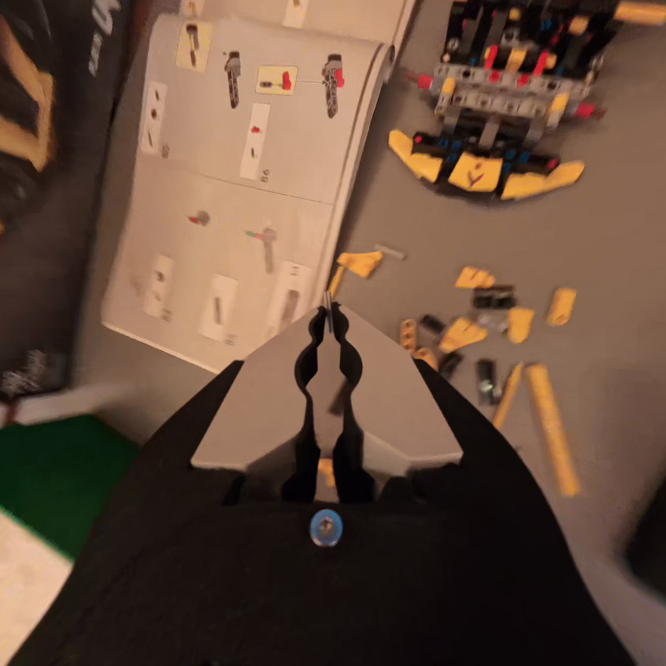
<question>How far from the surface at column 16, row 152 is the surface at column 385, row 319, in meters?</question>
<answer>0.295</answer>
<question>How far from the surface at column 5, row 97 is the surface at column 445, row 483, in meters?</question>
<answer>0.342</answer>
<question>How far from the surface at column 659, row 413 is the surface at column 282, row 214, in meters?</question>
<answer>0.285</answer>
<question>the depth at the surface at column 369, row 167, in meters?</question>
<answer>0.210</answer>
